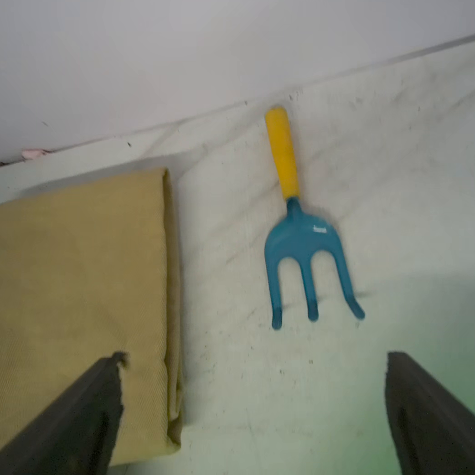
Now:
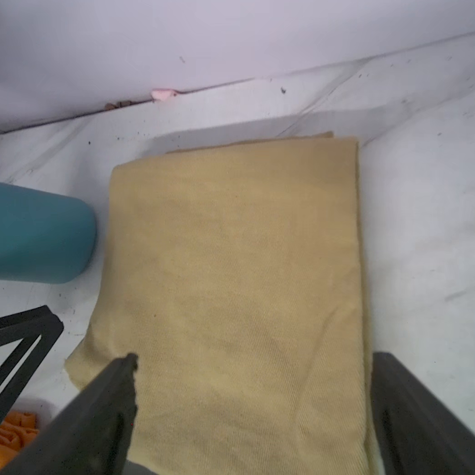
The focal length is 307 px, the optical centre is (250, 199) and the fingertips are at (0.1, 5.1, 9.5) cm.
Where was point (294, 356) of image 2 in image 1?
[122, 320]
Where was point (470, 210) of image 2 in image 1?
[238, 205]
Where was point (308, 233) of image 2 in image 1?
[133, 232]
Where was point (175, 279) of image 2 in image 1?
[31, 294]
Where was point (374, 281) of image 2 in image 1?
[186, 261]
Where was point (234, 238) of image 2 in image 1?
[82, 249]
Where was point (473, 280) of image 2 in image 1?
[240, 246]
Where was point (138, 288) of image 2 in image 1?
out of view
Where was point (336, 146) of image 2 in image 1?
[153, 173]
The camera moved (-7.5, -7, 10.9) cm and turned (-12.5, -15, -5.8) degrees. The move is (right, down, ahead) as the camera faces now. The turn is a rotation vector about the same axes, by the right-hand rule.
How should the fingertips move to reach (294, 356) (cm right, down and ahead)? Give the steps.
Match in image 1: (122, 320)
Lens distortion: small
With the camera's turn undone = (122, 320) rotated by (12.5, 15, 5.8) degrees = (206, 234)
Disparity in y = 234 − 356 = -122 px
Pixels from centre = 234 − 199 = 35 px
Depth = (focal length × move down − pixels from centre × move ahead) / disparity = (307 × (-7) − 35 × 10.9) / (-122) = (-2149 − 381.5) / (-122) = -2530.5 / (-122) = 20.7 cm
Right of the camera ≈ 3.0 cm
Down from the camera ≈ 9.9 cm
From the fingertips = (right, down, depth) − fingertips = (3.0, 9.9, 20.7) − (0.1, 5.1, 9.5) = (2.9, 4.8, 11.2) cm
Would closing now pinch that exact spot? no
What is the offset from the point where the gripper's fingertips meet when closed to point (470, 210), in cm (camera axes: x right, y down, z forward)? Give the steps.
Match in image 1: (238, 205)
Lens distortion: small
With the camera's turn undone = (238, 205) rotated by (12.5, 15, 5.8) degrees = (323, 139)
Disparity in x = 323 − 470 = -147 px
Pixels from centre = 323 − 250 = 73 px
Depth = (focal length × move right − pixels from centre × move ahead) / disparity = (307 × (-7.5) − 73 × 10.9) / (-147) = (-2302.5 − 795.7) / (-147) = -3098.2 / (-147) = 21.1 cm
Right of the camera = (x − centre x) × depth / focal length = (470 − 250) × 21.1 / 307 = 15.1 cm
Down from the camera = (y − centre y) × depth / focal length = (210 − 199) × 21.1 / 307 = 0.8 cm
From the fingertips = (right, down, depth) − fingertips = (15.1, 0.8, 21.1) − (0.1, 5.1, 9.5) = (15.0, -4.3, 11.6) cm
Would closing now pinch that exact spot? no
